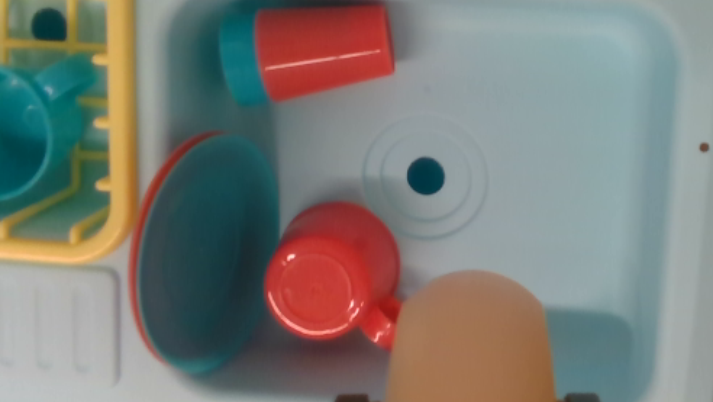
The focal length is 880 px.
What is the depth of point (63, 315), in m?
0.364
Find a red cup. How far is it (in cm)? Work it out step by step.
Pixel: (334, 273)
Edges: (326, 339), (344, 202)
Apparent size = sqrt((344 - 326)^2 + (339 - 202)^2) = 138 px
Physical size ≈ 6.2 cm
Depth = focal length * physical size / apparent size = 880 * 6.2 / 138 = 39.5 cm
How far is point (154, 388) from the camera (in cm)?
37.2
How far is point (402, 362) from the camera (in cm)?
15.3
